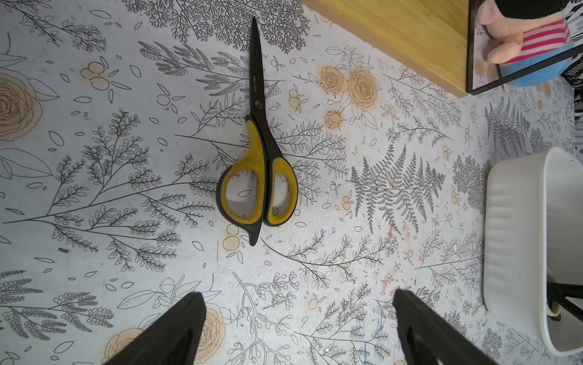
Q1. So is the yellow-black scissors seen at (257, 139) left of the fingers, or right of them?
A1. Left.

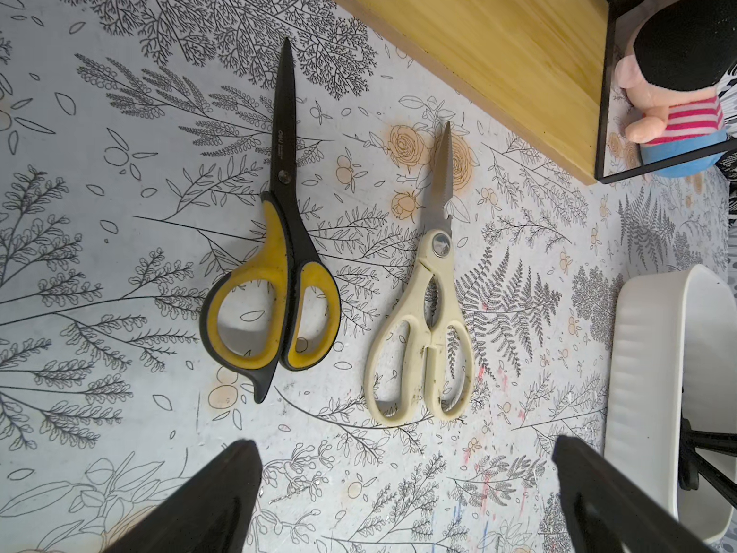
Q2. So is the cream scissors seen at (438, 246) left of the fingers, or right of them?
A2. Right.

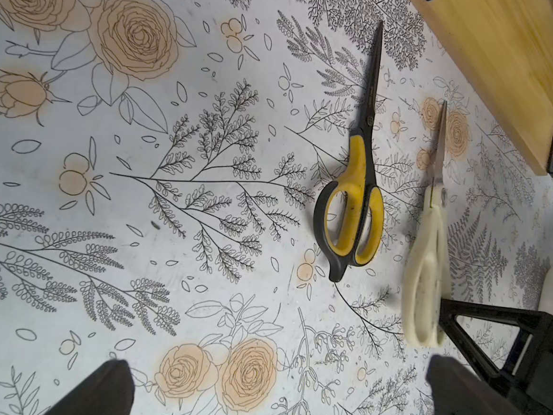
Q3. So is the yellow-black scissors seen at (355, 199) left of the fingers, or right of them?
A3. Right.

